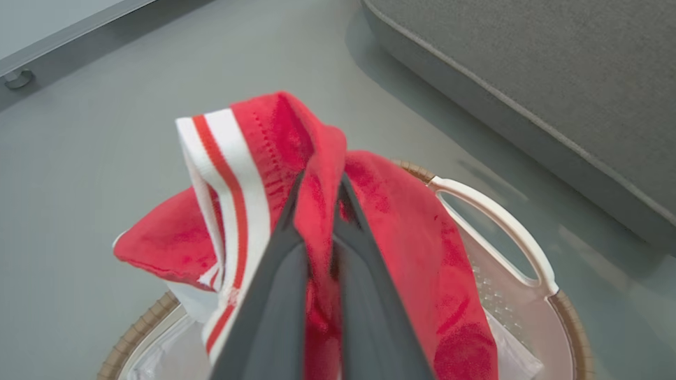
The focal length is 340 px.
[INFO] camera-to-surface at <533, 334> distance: 27.8 centimetres
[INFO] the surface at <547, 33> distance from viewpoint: 29.7 centimetres
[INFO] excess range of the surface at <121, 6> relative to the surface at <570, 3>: 15.9 centimetres
